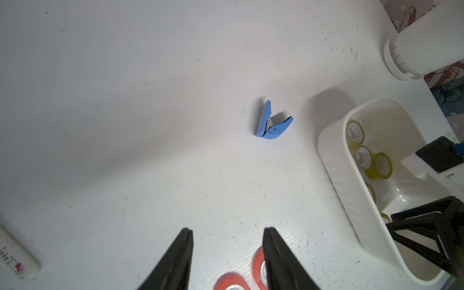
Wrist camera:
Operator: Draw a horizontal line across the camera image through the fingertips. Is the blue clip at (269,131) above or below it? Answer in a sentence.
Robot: In the camera image, the blue clip at (269,131) is above the fingertips.
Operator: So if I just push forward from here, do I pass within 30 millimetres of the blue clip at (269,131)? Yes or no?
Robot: no
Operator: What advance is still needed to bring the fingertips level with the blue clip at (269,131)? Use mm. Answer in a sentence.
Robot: Depth-wise, along the approach, the blue clip at (269,131) lies in front of the fingers by 171 millimetres.
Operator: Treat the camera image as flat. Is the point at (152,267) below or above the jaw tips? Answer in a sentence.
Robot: The point at (152,267) appears below the jaw tips in the camera image.
